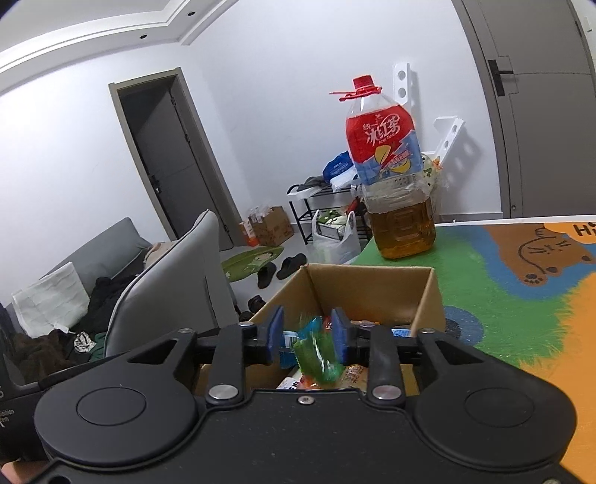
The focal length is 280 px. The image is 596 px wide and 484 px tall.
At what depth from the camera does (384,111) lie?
0.343 metres

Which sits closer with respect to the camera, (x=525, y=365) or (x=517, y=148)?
(x=525, y=365)

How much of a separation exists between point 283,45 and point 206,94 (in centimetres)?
101.8

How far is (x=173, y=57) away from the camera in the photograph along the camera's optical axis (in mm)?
2041

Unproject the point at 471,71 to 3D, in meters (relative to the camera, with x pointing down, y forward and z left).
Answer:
(-1.041, 1.199, -0.987)

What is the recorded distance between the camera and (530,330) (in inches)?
8.53

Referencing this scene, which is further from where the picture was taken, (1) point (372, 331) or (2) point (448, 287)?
(2) point (448, 287)

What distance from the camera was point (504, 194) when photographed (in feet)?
4.798

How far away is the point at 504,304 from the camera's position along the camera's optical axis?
26.5 centimetres

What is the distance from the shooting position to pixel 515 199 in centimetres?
143.2

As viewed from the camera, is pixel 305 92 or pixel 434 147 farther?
pixel 305 92

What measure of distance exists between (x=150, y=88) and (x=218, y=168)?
111.9 centimetres

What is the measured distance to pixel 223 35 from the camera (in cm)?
187.7

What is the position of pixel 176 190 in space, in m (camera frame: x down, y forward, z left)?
(-0.611, 2.793, 1.420)

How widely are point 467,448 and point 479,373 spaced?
1.09 inches

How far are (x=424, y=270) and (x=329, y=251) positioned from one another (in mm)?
1601

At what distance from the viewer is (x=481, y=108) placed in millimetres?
1290
